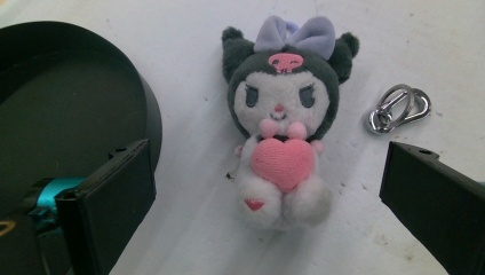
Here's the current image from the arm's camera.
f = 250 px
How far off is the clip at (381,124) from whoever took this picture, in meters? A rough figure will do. Depth: 0.17 meters.
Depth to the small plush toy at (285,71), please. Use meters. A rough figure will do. It's about 0.13 meters away.
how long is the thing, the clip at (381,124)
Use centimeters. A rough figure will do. That's around 4 centimeters.
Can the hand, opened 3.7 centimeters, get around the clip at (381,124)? Yes
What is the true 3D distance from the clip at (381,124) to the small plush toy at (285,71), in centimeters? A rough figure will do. Around 9 centimeters, point to point.
